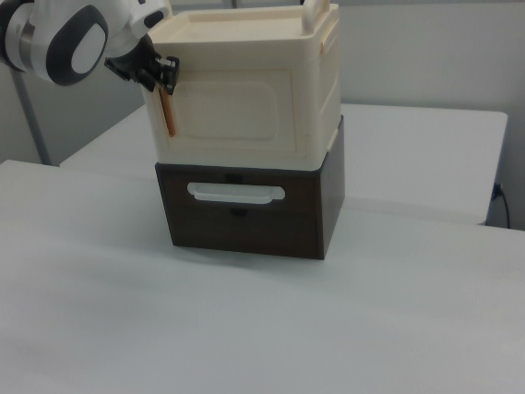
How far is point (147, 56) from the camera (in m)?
0.909
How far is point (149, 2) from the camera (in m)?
0.845
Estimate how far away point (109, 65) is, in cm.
97.9
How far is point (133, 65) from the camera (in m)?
0.905
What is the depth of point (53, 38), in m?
0.727
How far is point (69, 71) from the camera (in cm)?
75.4
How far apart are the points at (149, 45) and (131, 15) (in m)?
0.082
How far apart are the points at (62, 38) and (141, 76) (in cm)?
29.3
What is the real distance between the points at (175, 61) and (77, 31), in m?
0.234
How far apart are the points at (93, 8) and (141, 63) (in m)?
0.166
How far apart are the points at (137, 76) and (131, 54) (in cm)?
10.2
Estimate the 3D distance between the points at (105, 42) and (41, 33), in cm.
8.8
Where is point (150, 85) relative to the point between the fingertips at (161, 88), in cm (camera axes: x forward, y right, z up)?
-0.2, -2.1, 0.5
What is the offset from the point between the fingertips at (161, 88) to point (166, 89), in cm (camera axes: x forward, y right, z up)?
-3.1, 1.2, -0.9
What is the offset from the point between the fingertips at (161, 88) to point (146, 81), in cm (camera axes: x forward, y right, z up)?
-2.1, -2.6, 0.7
